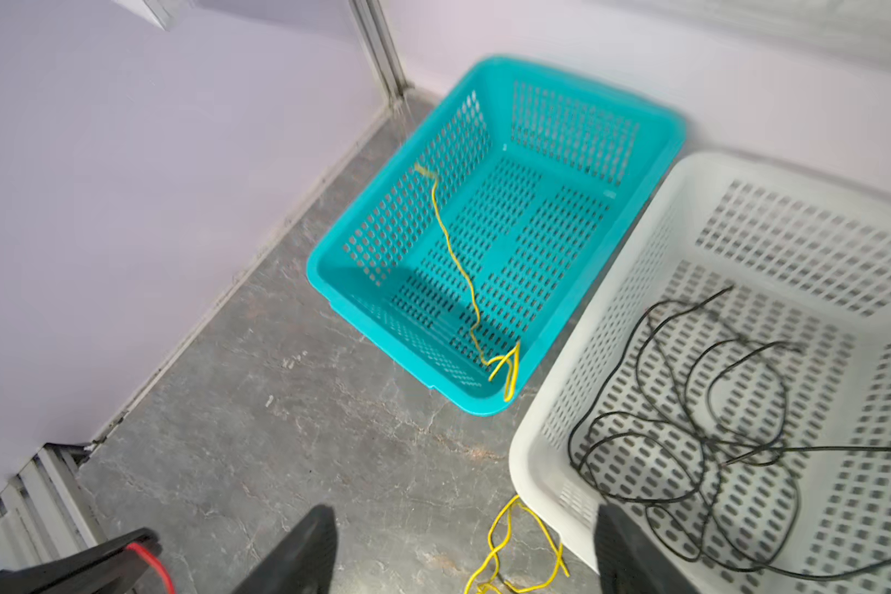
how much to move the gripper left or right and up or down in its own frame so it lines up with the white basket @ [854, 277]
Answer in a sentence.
Shift 362 mm right and 35 mm down.

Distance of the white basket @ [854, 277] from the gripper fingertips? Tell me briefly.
About 441 mm straight-line.

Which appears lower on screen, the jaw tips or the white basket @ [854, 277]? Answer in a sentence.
The jaw tips are lower in the frame.

